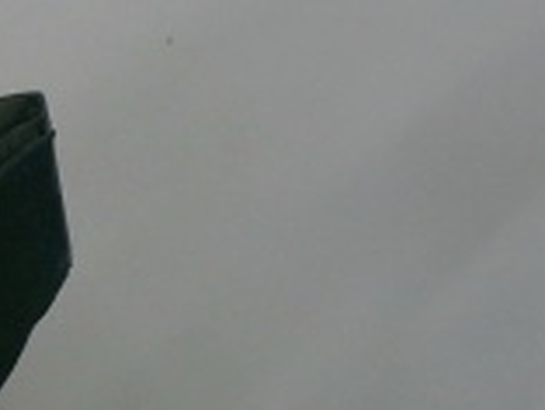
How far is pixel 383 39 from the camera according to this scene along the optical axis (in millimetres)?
256

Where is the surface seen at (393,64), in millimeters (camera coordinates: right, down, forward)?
(42, -48, 251)

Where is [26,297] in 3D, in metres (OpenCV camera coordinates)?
(-0.027, 0.010, 0.089)

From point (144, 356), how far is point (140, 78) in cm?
9.5

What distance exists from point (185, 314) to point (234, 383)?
0.082 ft

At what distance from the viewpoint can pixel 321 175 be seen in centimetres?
23.7

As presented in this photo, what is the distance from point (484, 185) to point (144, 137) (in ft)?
0.36

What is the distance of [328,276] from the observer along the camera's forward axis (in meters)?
0.22

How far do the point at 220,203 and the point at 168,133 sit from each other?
0.105 feet

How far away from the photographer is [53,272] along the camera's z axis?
0.09 m

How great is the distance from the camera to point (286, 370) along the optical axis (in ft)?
0.70

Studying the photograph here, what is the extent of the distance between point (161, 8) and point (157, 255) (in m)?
0.10

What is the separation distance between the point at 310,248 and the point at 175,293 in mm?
41

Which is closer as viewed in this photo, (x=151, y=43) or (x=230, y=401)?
(x=230, y=401)

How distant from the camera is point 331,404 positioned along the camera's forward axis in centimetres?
20.7

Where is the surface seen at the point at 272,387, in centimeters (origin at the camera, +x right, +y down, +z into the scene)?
(0.1, 4.9, 21.2)

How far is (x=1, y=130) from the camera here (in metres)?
0.09

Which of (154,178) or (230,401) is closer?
(230,401)

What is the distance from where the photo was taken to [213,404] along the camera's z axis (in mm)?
212

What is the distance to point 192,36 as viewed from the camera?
0.27 m
